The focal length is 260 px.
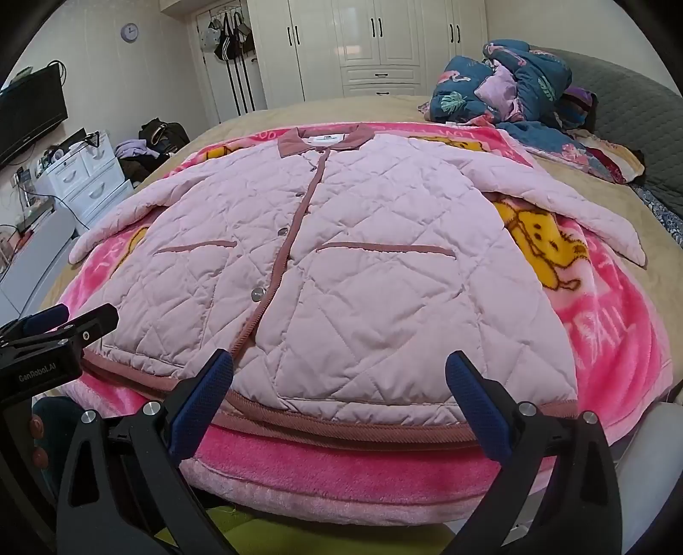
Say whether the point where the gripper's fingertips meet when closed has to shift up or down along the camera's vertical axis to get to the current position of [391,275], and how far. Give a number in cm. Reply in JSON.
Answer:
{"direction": "up", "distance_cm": 4.1}

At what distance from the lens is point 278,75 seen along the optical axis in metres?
1.996

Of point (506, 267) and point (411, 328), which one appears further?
point (506, 267)

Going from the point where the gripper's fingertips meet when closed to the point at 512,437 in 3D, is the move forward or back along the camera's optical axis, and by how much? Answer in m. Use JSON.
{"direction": "back", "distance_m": 0.075}

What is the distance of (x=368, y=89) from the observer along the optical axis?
2.138m

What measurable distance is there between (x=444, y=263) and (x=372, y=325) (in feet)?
0.338

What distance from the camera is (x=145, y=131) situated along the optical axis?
1558 millimetres

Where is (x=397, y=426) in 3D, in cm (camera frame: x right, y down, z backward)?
(3.7, 9.4, -14.7)

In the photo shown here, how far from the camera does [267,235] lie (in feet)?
1.013

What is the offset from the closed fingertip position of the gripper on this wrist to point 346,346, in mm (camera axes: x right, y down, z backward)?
(4, 10, -49)

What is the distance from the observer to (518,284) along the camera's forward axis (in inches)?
8.08

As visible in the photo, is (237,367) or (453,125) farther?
(453,125)

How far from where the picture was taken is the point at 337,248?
26.8cm

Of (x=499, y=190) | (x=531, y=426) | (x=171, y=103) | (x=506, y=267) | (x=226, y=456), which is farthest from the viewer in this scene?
(x=171, y=103)

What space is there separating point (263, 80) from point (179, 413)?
2.955 m

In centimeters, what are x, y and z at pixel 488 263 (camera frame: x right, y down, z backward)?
(15.1, -1.7, -23.5)

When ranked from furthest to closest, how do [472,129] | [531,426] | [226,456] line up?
[472,129], [226,456], [531,426]

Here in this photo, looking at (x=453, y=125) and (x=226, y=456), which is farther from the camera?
(x=453, y=125)

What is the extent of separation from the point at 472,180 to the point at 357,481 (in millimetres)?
434

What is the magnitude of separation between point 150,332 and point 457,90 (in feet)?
3.719

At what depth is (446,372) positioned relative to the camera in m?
0.105

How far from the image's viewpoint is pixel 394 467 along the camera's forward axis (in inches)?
5.71

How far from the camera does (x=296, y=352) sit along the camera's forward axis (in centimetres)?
18.2

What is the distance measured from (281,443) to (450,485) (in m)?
0.129

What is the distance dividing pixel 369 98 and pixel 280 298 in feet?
5.390

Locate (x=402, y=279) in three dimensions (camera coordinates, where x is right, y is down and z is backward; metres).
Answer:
(0.055, -0.001, -0.224)

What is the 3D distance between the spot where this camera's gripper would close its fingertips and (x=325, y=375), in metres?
0.047
